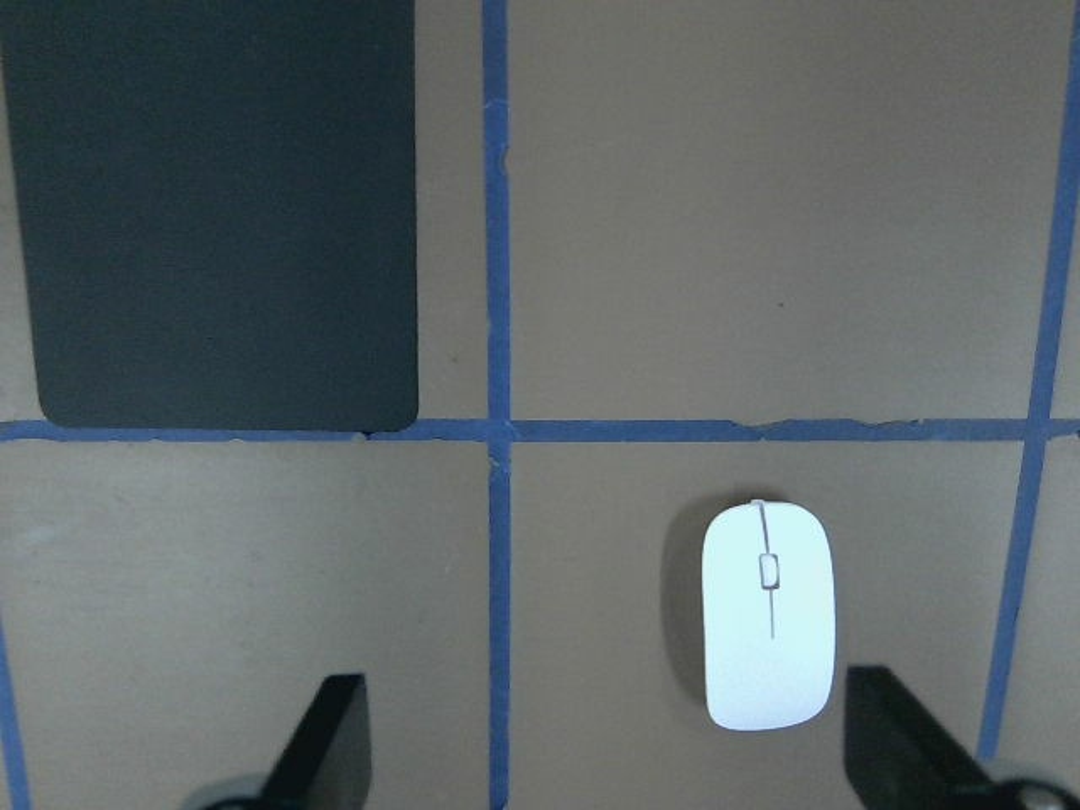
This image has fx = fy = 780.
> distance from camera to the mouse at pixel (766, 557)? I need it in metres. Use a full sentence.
From where the picture was taken, the mouse at pixel (766, 557) is about 0.339 m away.
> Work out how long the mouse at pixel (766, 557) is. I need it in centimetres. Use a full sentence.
Based on the photo, the length of the mouse at pixel (766, 557) is estimated at 10.7 cm.
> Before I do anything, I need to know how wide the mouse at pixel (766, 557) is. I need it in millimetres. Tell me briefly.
The width of the mouse at pixel (766, 557) is 57 mm.
